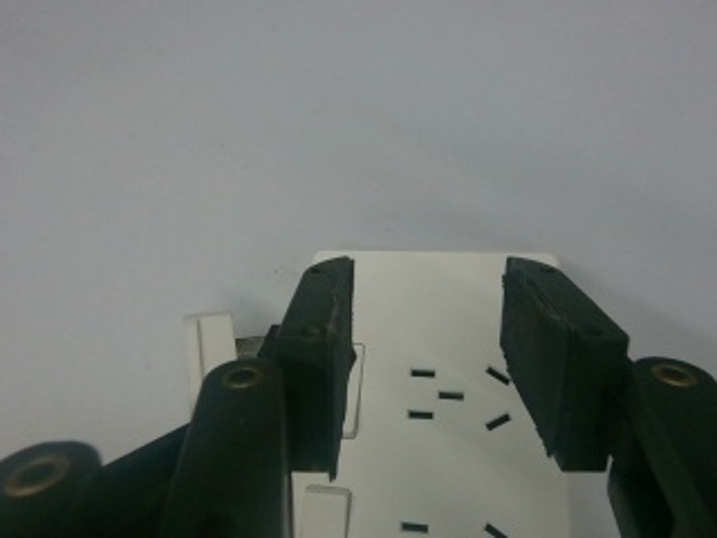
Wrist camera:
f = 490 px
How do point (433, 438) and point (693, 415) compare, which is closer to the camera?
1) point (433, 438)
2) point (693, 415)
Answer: 2
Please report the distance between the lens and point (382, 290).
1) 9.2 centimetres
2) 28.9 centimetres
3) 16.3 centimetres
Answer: 3
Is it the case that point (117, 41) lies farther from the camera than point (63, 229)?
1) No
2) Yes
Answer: 2
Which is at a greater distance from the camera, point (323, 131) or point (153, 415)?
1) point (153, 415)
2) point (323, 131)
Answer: 2
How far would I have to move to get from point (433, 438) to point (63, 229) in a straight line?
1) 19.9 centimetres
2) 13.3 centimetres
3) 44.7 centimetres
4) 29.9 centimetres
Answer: 1
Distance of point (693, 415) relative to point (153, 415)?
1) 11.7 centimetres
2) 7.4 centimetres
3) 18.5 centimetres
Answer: 3
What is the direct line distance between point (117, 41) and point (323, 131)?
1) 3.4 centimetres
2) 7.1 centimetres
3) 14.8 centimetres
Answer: 3
